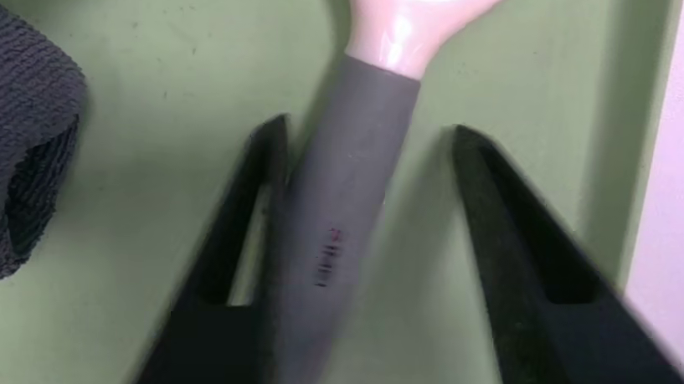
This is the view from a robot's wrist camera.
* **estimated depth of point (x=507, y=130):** 13 cm.
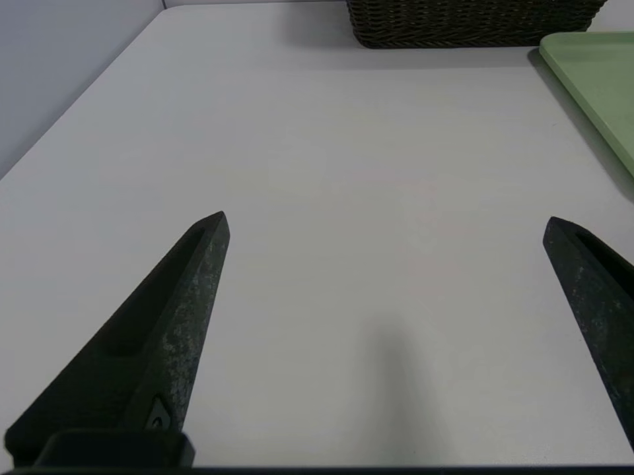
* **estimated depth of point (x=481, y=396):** 17 cm.
